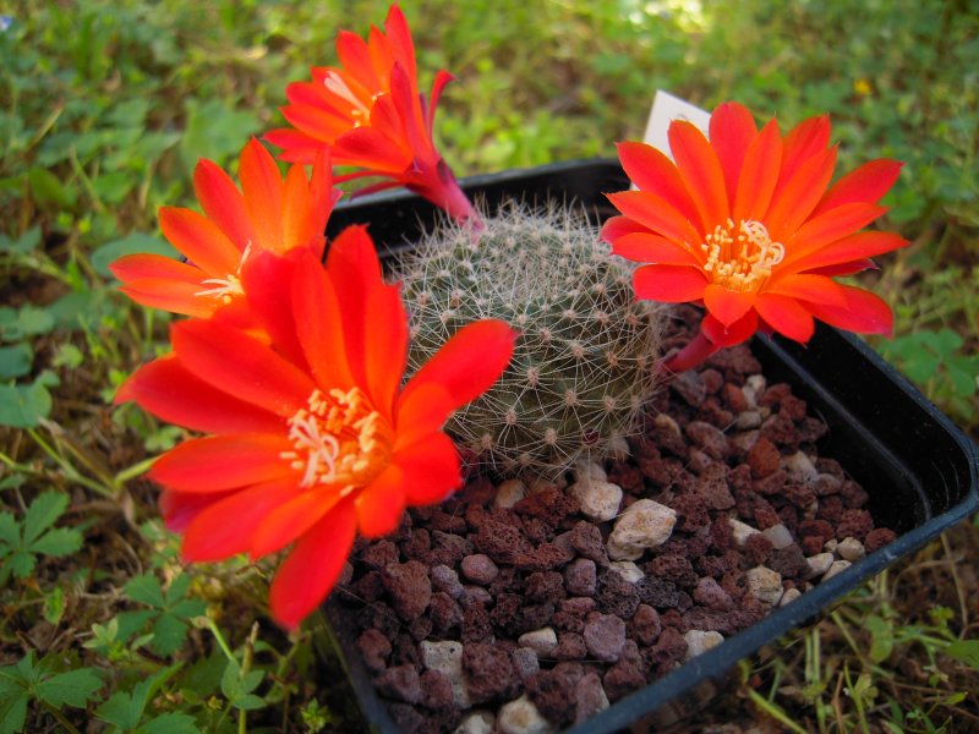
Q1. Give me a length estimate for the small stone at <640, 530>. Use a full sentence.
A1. The longest visible dimension of the small stone at <640, 530> is 0.5 inches.

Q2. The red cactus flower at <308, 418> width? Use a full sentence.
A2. The span of the red cactus flower at <308, 418> from edge to edge is 1.7 inches.

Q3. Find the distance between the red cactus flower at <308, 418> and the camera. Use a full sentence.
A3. By my estimate, the red cactus flower at <308, 418> is 6.6 inches from the camera.

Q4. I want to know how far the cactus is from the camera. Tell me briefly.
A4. The cactus lies at roughly 7.4 inches from the camera.

